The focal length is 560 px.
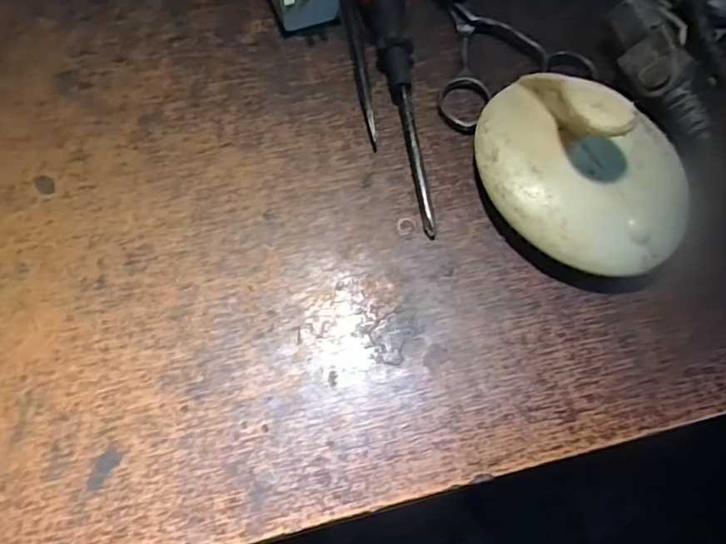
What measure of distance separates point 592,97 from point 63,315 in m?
0.208

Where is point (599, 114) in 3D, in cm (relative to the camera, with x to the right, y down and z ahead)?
(8.2, -5.4, 19.6)

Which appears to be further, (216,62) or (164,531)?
(216,62)

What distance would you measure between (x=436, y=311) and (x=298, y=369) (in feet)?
0.181

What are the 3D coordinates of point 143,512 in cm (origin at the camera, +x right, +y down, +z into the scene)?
(-7.1, 7.8, 18.2)

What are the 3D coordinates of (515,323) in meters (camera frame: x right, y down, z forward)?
(0.057, 0.020, 0.209)

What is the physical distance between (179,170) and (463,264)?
12.4 centimetres

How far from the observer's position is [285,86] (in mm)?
256

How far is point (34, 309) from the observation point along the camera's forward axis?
0.211 meters

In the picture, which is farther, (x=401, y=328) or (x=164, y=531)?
(x=401, y=328)

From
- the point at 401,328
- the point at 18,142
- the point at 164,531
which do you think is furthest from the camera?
the point at 18,142

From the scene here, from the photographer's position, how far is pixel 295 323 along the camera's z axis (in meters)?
0.209

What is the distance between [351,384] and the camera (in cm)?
19.9

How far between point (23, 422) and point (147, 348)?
47 millimetres

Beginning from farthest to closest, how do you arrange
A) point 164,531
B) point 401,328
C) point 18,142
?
point 18,142 > point 401,328 > point 164,531

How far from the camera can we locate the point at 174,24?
272 millimetres

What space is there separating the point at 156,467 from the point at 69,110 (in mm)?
160

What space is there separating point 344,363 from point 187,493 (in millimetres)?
68

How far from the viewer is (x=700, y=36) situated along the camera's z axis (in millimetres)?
262

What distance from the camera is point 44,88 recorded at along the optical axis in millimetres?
255

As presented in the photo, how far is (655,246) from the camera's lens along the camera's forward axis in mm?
203

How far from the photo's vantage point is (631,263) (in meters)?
0.203

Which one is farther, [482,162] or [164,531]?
[482,162]
